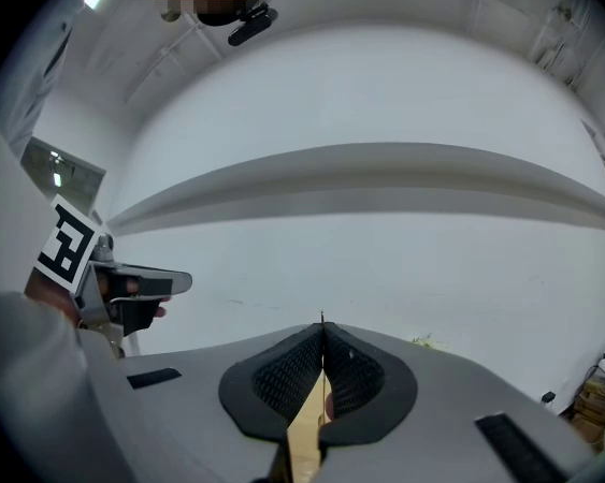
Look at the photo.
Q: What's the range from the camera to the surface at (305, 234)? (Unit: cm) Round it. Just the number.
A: 56
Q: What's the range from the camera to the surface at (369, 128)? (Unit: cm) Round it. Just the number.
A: 37
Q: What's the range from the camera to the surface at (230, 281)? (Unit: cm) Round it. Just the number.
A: 63
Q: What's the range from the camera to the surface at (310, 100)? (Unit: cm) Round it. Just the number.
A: 43
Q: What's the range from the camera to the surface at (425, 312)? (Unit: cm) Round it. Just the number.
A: 40
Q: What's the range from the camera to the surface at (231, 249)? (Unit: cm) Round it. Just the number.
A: 66
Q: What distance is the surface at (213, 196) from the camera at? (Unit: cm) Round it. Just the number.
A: 74
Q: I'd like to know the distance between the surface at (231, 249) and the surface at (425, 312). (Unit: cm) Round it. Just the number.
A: 75
